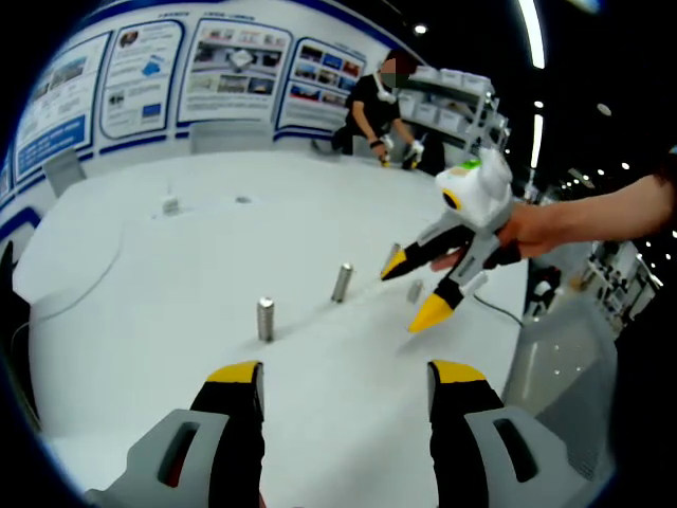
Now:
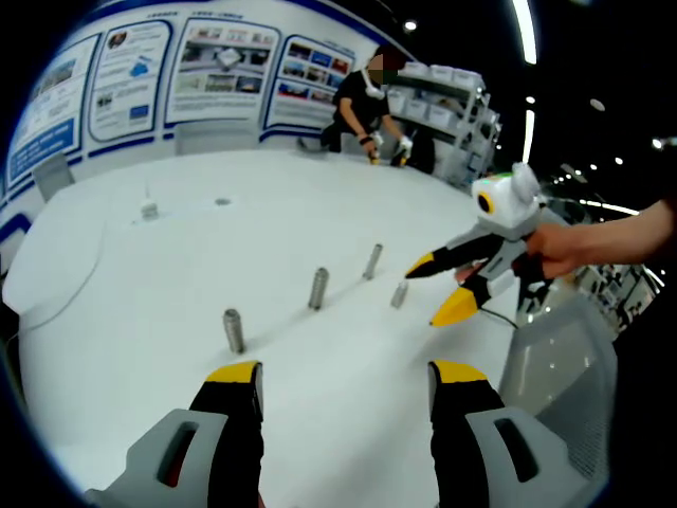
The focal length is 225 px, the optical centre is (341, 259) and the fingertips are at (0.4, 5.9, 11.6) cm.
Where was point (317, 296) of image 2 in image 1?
[340, 290]
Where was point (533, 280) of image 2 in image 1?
[539, 279]
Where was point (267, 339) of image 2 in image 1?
[290, 330]
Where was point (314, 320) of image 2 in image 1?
[336, 313]
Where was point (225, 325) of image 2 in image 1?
[259, 312]
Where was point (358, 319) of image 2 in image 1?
[377, 312]
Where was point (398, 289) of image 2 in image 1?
[414, 284]
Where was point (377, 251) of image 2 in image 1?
[395, 249]
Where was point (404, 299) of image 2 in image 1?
[419, 294]
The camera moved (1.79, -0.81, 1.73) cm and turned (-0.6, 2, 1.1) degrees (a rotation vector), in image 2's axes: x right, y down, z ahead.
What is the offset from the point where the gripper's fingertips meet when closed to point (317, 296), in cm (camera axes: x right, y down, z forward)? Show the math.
Same point in image 1: (340, 290)
Lens distortion: small
Corrected for the turn = (340, 290) rotated by (0.6, -2, -1.1) degrees = (333, 288)
Parallax in x = 333 - 317 = 16 px
Pixels from centre = 333 - 341 = -8 px
Depth = (focal length · move right - pixels from centre · move ahead) / parallax = (225 · 1.79 - (-8) · 1.73) / 16 = (402.75 - (-13.84)) / 16 = 416.59 / 16 = 26.0 cm
Right of the camera = (x - centre x) · depth / focal length = (317 - 341) · 26.0 / 225 = -2.8 cm
Down from the camera = (y - centre y) · depth / focal length = (296 - 259) · 26.0 / 225 = 4.3 cm
Offset = (right, down, depth) - fingertips = (-2.8, 4.3, 26.0) - (0.4, 5.9, 11.6) = (-3.2, -1.6, 14.4) cm
Between the fingers? no
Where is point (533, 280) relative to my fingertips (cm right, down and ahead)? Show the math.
Same point in image 1: (539, 279)
Lens distortion: too large to triangulate
Depth by eye ≈ 21.2 cm
Right of the camera ≈ 24.9 cm
Down from the camera ≈ 2.8 cm
Offset = (right, down, depth) - fingertips = (24.9, 2.8, 21.2) - (0.4, 5.9, 11.6) = (24.5, -3.1, 9.6) cm
Between the fingers? no
